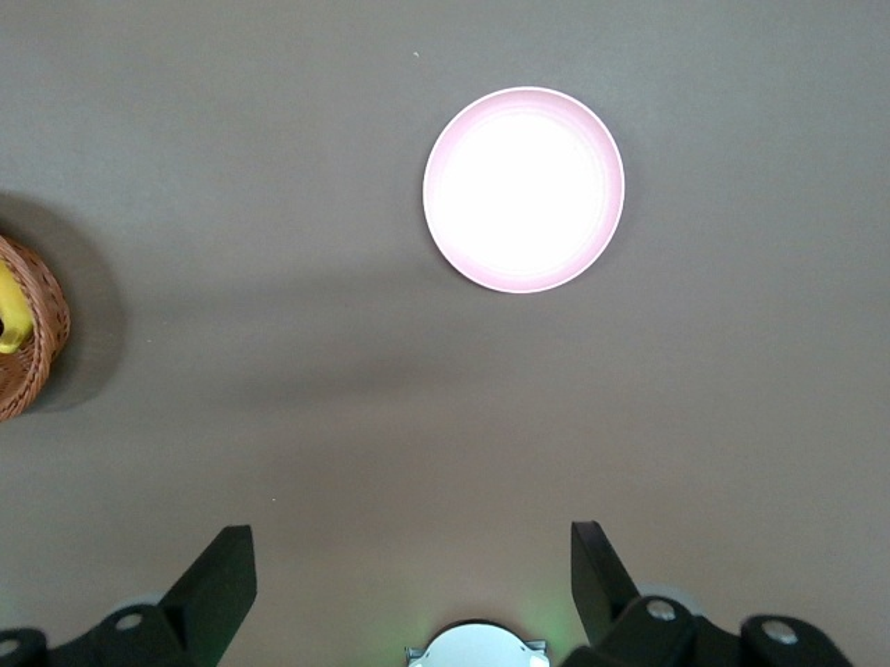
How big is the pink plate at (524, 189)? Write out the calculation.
Physical span ≈ 19.7 cm
Edges: (523, 88), (523, 292)
Span in pixels = 292 − 88 = 204 px
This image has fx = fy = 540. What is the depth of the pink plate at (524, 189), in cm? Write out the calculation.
Distance from the camera = focal length × physical span / span in pixels = 540 × 19.7 / 204 = 52.1 cm
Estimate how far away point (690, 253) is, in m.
0.554
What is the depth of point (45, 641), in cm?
10.3
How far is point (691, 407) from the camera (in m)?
0.596
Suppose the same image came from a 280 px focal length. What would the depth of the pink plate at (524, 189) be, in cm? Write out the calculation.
Distance from the camera = focal length × physical span / span in pixels = 280 × 19.7 / 204 = 27.0 cm
